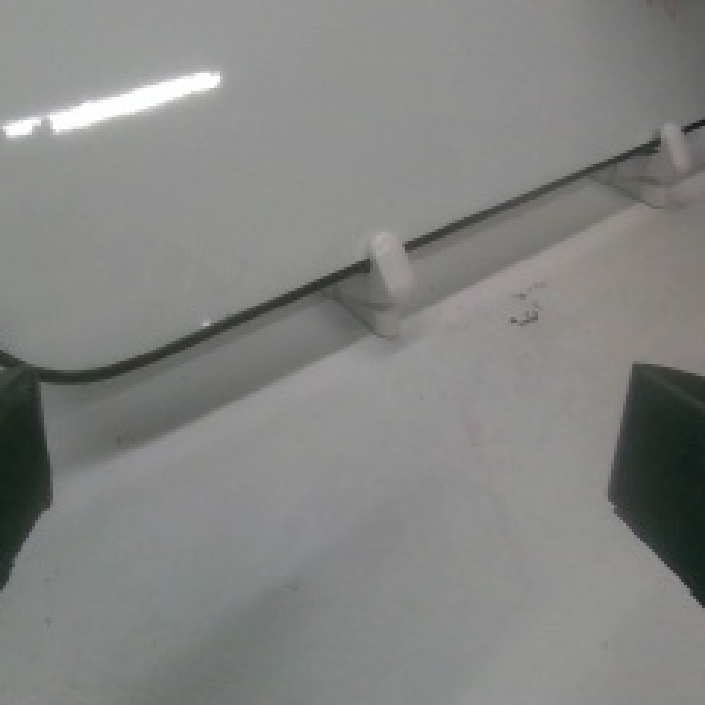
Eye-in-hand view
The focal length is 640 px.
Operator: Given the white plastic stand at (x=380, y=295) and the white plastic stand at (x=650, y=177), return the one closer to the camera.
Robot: the white plastic stand at (x=380, y=295)
